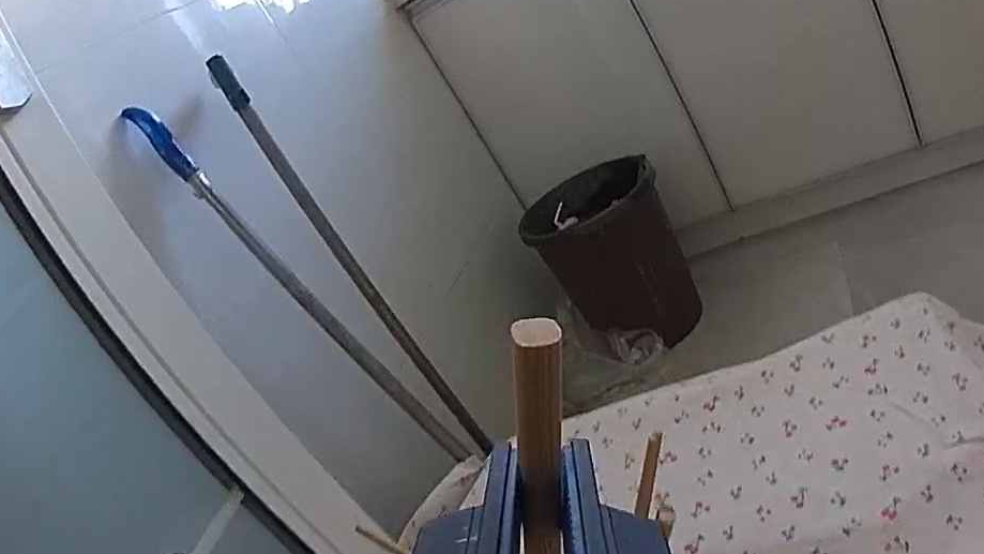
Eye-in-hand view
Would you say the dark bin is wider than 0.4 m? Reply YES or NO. NO
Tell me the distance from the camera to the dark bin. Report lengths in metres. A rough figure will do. 1.09 m
